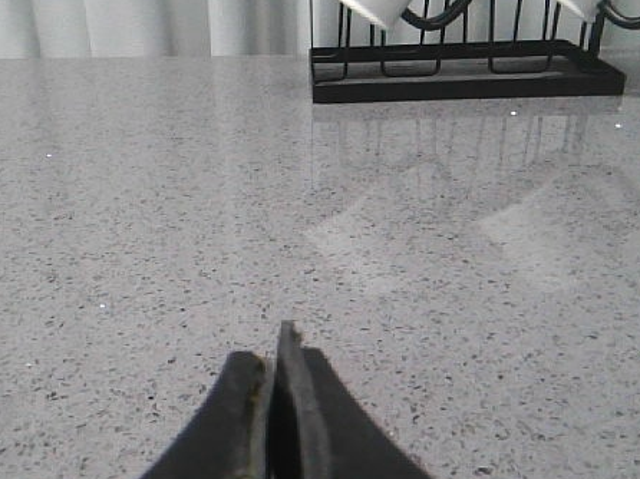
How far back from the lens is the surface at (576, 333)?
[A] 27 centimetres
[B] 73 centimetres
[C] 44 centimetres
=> A
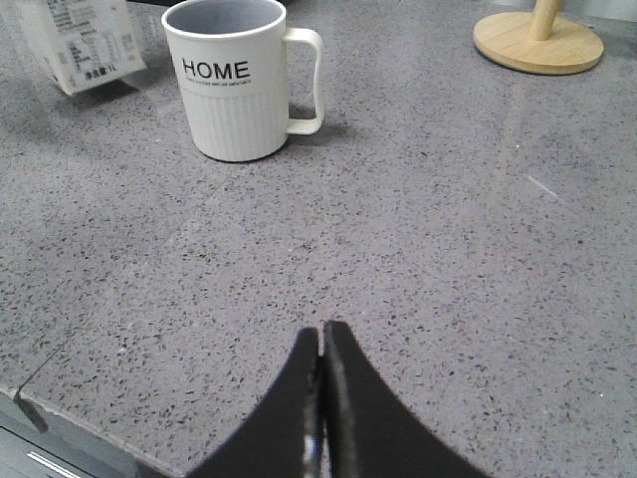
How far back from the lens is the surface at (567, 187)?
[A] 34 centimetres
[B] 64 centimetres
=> A
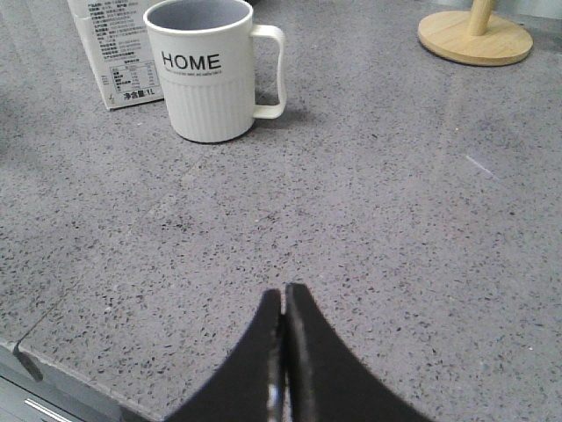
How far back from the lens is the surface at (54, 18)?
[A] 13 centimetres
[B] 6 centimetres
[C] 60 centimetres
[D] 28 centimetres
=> C
